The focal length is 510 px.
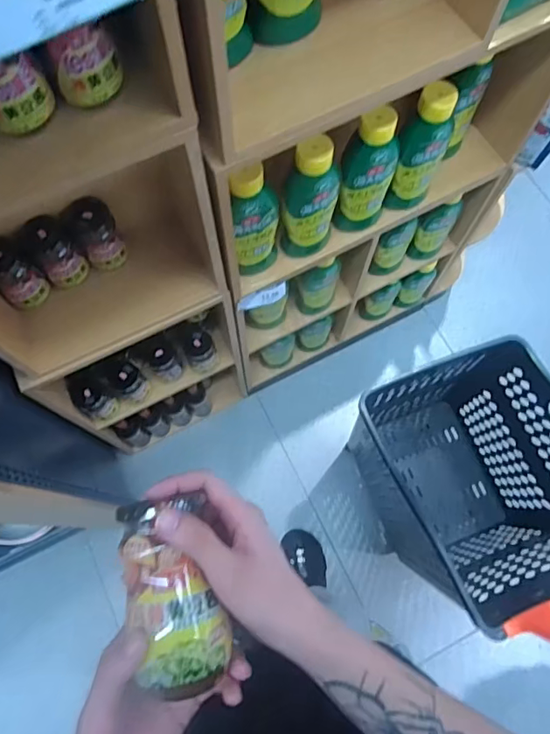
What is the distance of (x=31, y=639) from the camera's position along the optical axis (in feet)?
4.767

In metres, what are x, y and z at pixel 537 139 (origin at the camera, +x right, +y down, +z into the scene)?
(0.515, -0.447, 1.003)

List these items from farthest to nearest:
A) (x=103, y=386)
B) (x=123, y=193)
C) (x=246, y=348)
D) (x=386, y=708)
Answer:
1. (x=246, y=348)
2. (x=103, y=386)
3. (x=123, y=193)
4. (x=386, y=708)

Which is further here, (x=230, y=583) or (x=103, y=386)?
(x=103, y=386)

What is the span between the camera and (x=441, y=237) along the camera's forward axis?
124.8cm

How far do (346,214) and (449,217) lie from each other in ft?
1.202

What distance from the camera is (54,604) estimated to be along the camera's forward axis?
1.423 meters

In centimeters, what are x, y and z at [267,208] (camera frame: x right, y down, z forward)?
(-1.3, -24.7, 78.9)

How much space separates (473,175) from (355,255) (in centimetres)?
28.2

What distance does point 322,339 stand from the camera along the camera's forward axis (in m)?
1.490

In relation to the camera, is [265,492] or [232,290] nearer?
[232,290]

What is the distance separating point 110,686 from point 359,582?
1231 mm

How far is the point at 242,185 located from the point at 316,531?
1.045m

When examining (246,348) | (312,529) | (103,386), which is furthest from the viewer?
(312,529)

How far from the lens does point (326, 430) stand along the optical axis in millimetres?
1542

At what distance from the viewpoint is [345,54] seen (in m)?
0.652

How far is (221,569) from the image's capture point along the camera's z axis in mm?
342

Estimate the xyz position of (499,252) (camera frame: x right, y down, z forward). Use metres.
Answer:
(0.796, -0.407, 1.816)

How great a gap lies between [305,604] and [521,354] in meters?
0.942

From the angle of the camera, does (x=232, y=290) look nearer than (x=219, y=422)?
Yes

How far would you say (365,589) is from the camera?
1.432m

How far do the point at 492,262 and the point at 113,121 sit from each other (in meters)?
1.555

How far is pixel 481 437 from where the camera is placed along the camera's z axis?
4.554ft
